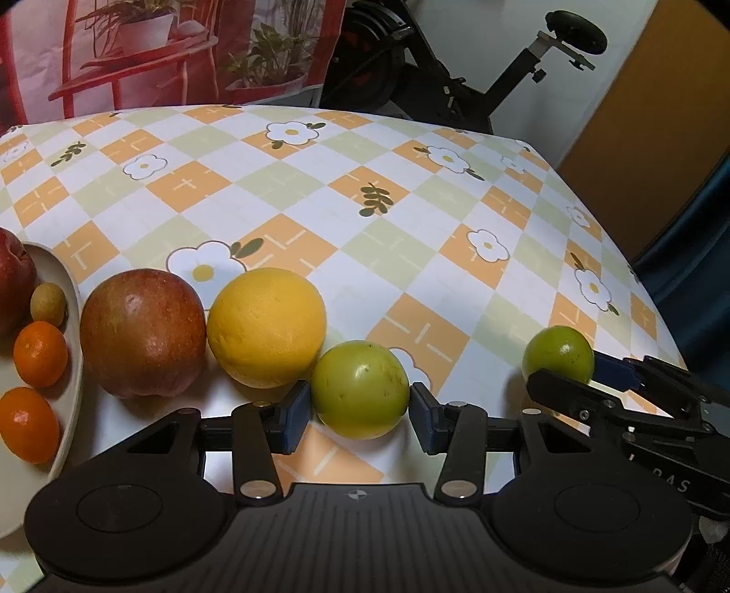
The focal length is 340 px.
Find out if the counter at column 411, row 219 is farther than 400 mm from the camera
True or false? False
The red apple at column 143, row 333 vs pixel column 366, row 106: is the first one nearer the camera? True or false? True
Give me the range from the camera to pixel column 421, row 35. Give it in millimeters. ~875 mm
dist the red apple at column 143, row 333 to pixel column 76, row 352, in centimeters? ~6.9 cm
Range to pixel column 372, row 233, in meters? ~0.255 m
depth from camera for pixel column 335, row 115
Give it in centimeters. ~36.3 cm
